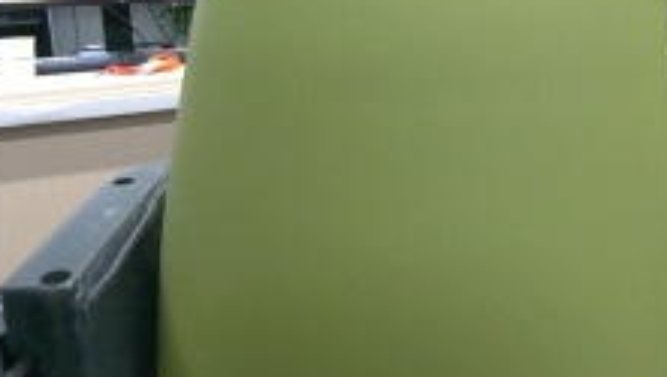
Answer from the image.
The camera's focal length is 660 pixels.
- how far away is pixel [58, 306] from the camera in this shot
Answer in inches. Return JSON.
- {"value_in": 2.7}
- distance from pixel [418, 206] to pixel [131, 113] in inches? Return JSON.
- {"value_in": 55.3}
- What distance separates pixel [357, 233] from the camera in inches? Return JSON.
- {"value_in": 2.4}
- For this image, is pixel [411, 197] less than 4 inches away from the camera? Return JSON.
- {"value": true}
- distance camera pixel [418, 206]
Answer in inches. Return JSON.
- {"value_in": 2.4}
